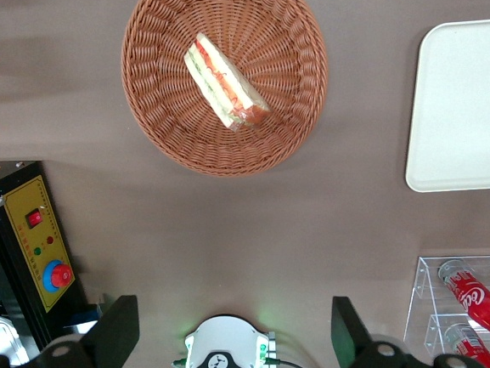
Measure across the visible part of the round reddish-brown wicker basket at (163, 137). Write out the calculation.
Physical span ≈ 29.2 cm
Edges: (122, 81), (327, 81)
Span in the image = 327 − 122 = 205 px
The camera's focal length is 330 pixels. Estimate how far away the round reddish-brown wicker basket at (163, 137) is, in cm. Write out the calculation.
Distance = focal length × physical span ÷ span in the image = 330 × 29.2 ÷ 205 = 47.0 cm
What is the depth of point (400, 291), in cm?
68.2
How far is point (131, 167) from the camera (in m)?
0.58
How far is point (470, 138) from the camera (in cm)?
54.2
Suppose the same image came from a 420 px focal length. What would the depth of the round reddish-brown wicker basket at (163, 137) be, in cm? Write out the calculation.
Distance = focal length × physical span ÷ span in the image = 420 × 29.2 ÷ 205 = 59.8 cm
